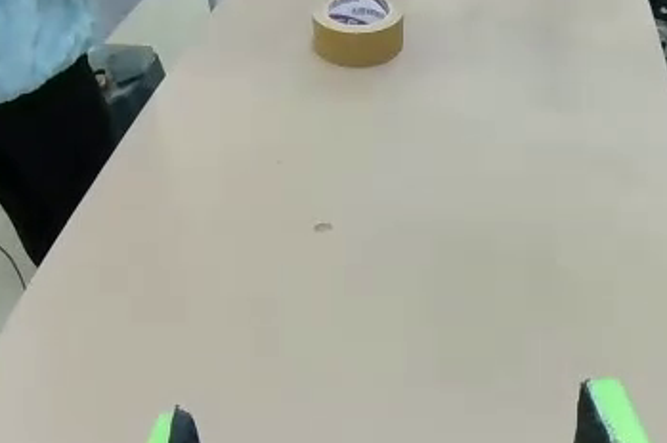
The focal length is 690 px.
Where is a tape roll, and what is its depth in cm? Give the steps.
Pixel: (356, 27)
Edges: (314, 30), (402, 30)
Size in the image = 402 - 314 = 88 px
Physical size ≈ 10.2 cm
Depth = focal length · physical size / size in the image = 690 · 10.2 / 88 = 80.0 cm
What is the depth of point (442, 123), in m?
0.717
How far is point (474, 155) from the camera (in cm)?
68.1
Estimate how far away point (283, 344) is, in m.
0.534
